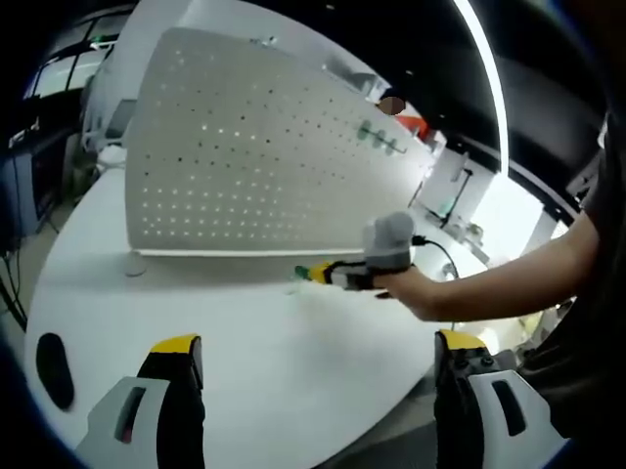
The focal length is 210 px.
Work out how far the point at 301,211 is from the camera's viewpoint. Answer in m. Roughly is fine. 0.42 m
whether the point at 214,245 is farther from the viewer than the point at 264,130 yes
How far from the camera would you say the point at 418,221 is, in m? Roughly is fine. 1.54 m
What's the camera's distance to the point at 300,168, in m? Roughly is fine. 0.36 m
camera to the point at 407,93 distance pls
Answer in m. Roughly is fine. 2.92 m
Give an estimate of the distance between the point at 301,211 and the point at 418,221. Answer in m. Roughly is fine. 1.42 m
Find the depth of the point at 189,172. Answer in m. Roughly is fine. 0.26 m
